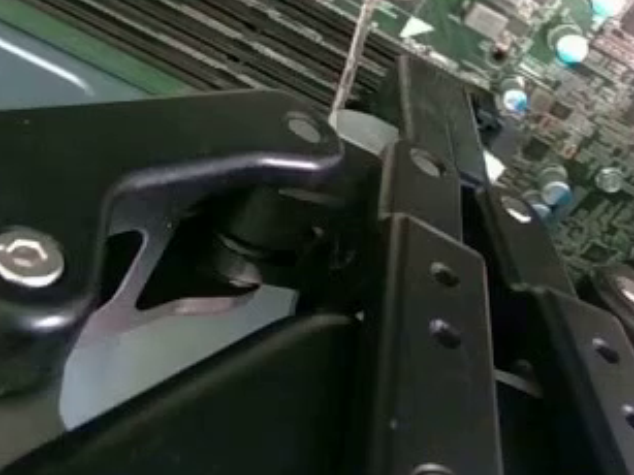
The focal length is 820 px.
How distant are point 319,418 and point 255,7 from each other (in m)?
0.155

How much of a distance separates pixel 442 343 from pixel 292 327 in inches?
0.61

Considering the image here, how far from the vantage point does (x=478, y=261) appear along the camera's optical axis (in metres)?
0.099

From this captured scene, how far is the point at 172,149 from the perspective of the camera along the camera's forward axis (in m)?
0.096

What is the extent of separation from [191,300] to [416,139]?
0.044 meters

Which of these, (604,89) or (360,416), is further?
(604,89)

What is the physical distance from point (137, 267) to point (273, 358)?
0.084ft

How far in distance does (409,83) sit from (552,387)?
0.073 metres

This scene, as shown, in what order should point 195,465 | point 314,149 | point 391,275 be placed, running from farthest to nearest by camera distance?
point 314,149 > point 391,275 > point 195,465

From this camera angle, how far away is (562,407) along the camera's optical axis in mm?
86

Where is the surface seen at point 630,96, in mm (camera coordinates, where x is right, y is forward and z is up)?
(86, 218, 39)

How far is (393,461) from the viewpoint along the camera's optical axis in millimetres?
66

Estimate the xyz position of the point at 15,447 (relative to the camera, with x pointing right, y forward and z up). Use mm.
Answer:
(-25, 71, -17)

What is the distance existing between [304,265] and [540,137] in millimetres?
134

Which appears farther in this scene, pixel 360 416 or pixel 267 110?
pixel 267 110

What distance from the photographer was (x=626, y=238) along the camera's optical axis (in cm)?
24.6

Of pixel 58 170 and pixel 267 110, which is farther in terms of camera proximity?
pixel 267 110

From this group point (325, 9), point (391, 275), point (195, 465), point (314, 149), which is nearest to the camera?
point (195, 465)

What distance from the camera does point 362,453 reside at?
6.8cm

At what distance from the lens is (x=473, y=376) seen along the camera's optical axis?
79mm

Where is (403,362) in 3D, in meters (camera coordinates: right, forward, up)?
(0.008, 0.077, -0.011)

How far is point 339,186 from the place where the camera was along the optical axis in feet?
0.374

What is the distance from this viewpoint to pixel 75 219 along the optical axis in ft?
0.263
